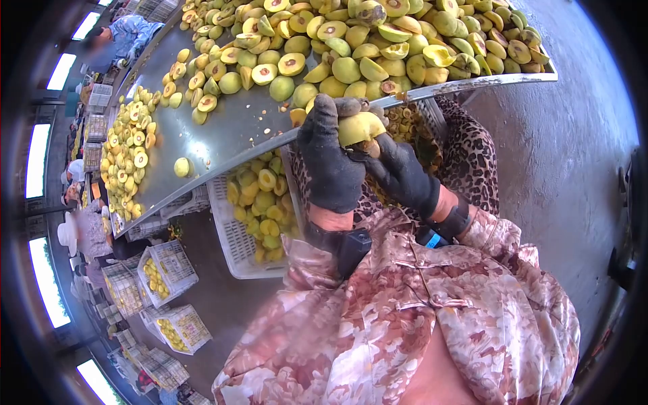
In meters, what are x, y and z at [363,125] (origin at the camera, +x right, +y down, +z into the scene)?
(0.038, -0.081, 0.215)

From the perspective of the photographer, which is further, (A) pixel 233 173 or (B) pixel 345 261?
(A) pixel 233 173

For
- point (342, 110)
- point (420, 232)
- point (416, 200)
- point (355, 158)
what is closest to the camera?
point (342, 110)

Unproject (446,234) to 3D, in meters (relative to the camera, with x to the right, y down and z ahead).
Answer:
(0.182, 0.055, 0.282)

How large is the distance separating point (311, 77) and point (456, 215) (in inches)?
15.20

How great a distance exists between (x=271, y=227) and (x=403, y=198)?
55.8 centimetres

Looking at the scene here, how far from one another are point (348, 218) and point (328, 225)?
30mm

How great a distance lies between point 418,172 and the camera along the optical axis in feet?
0.87

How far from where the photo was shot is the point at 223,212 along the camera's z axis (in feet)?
2.35

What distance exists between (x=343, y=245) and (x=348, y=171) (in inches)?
3.74

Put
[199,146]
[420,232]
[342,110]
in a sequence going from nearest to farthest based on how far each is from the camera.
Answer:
1. [342,110]
2. [420,232]
3. [199,146]

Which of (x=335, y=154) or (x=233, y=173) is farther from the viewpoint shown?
(x=233, y=173)

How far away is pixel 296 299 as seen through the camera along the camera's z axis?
0.814 feet

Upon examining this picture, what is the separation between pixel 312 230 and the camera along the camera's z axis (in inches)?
10.78

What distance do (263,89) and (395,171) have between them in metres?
0.41

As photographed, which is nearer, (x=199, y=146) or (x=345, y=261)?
(x=345, y=261)

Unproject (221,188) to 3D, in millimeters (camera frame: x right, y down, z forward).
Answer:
(-417, -44, 732)

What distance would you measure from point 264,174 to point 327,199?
1.473 feet

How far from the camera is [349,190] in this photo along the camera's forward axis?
0.25m

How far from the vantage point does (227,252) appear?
0.69 metres

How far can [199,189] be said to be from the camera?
748 millimetres

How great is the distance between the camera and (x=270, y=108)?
0.47 metres

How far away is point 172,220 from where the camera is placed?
43.59 inches
